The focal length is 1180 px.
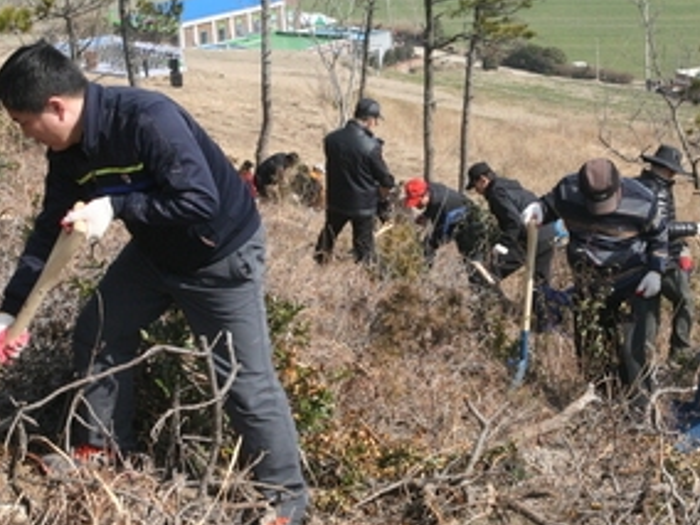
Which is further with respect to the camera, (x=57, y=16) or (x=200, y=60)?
(x=200, y=60)

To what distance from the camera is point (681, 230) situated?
589cm

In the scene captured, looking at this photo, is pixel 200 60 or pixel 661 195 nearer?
pixel 661 195

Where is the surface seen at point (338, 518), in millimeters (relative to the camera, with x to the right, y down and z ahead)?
(-32, 751, 3545)

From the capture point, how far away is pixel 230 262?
3191 mm

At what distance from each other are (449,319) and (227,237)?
2.50 m

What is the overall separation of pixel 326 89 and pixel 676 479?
30.4 metres

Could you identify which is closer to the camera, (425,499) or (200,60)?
(425,499)

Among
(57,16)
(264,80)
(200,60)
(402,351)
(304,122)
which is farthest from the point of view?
(200,60)

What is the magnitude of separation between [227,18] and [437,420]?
5162cm

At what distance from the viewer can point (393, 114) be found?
34.1 metres

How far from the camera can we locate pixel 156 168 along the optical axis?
9.99ft

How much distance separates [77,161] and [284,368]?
1.05 meters

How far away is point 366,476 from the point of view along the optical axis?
12.1 feet

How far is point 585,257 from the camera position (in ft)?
18.4

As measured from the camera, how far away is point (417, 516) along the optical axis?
11.8ft

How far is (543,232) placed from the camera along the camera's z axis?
22.5 ft

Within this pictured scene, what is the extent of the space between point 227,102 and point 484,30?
7.78 m

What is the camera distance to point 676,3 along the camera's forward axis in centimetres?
6376

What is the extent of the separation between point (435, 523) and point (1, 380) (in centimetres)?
159

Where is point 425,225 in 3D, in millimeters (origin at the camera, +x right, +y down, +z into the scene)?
(541, -268, 8506)

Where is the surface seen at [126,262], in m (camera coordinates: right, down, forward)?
(-0.64, 0.00, 3.40)

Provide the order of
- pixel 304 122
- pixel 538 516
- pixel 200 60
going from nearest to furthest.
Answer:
pixel 538 516 → pixel 304 122 → pixel 200 60
